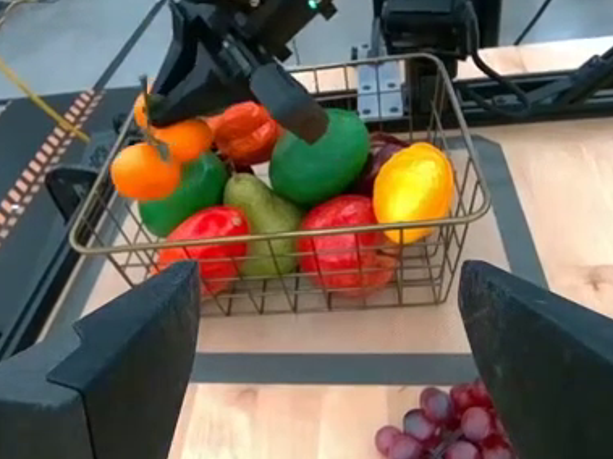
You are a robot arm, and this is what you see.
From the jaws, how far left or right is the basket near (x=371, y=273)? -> right: 56 millimeters
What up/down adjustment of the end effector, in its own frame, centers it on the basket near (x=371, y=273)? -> down: 132 millimeters
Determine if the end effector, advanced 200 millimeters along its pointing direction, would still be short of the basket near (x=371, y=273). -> yes
